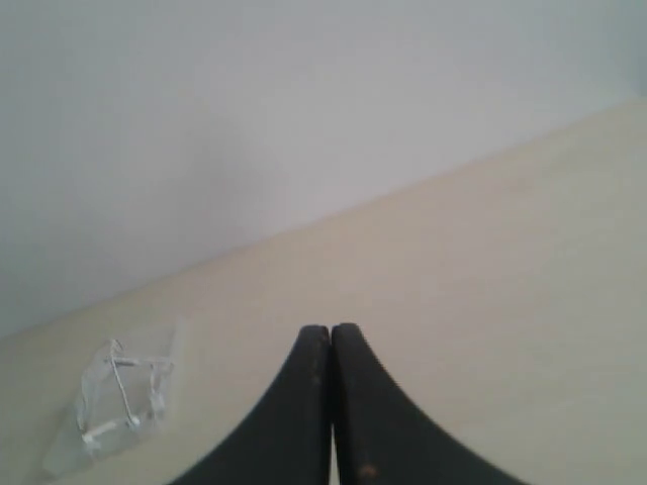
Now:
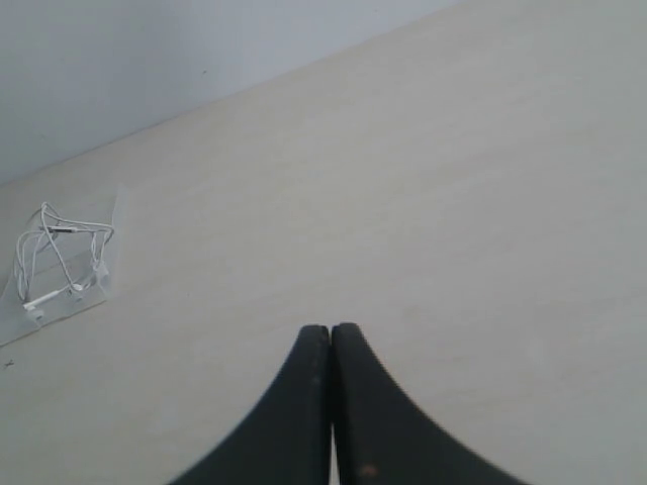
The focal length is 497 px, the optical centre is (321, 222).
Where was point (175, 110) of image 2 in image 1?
[233, 246]
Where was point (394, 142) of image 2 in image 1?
[439, 281]
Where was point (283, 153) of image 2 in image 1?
[332, 288]
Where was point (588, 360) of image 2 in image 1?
out of view
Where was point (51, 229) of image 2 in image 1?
[115, 362]
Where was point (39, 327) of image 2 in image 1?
[96, 461]
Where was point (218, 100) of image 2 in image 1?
[272, 237]
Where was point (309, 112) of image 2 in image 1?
[357, 250]
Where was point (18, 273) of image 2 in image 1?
[80, 403]
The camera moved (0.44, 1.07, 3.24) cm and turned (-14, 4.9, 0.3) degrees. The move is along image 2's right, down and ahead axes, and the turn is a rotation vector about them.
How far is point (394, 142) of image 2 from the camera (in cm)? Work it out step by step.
In image 1: (439, 281)
Lens distortion: small
Without the rotation = (439, 281) rotated by (14, -4.9, -0.3) degrees = (395, 158)
Shift in y = 158 - 142 = 16 px
Pixels from centre = 158 - 222 = -64 px
Depth = (focal length * move down - pixels from centre * move ahead) / shift = (497 * 1.07 - (-64) * 3.24) / 16 = (531.79 - (-207.36)) / 16 = 739.15 / 16 = 46.2 cm
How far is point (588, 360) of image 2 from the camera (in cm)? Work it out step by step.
In image 1: out of view, so can't triangulate
Depth: about 25.0 cm
